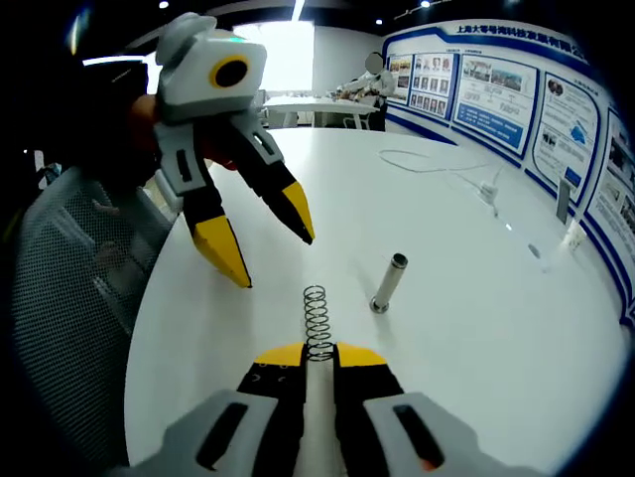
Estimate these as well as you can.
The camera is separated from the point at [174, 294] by 16 centimetres.
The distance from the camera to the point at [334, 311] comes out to 17 centimetres.
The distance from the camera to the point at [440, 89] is 192 centimetres.
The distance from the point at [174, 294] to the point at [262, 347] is 11 centimetres.
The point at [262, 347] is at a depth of 14 centimetres.
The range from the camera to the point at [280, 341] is 14 centimetres.
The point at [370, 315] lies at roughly 16 centimetres from the camera.
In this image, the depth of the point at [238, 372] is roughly 12 centimetres.
